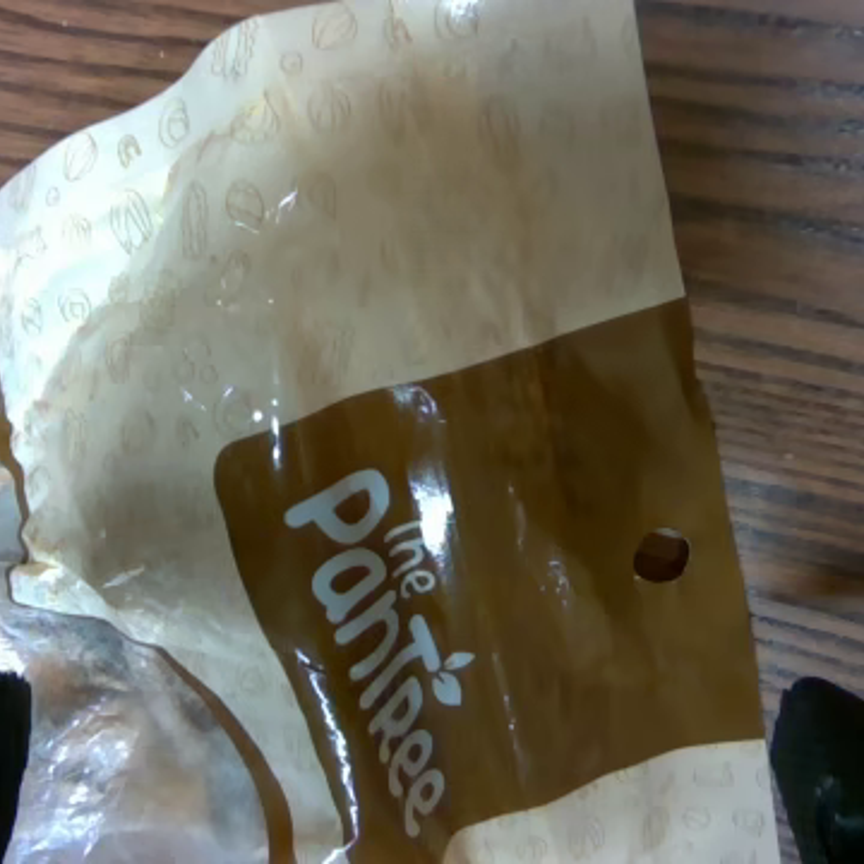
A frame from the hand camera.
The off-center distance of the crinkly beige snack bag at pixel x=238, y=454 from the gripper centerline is 1.9 cm left.
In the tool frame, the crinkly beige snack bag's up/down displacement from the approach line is 3.0 cm up.
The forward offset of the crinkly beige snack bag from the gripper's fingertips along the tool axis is 1.0 cm.
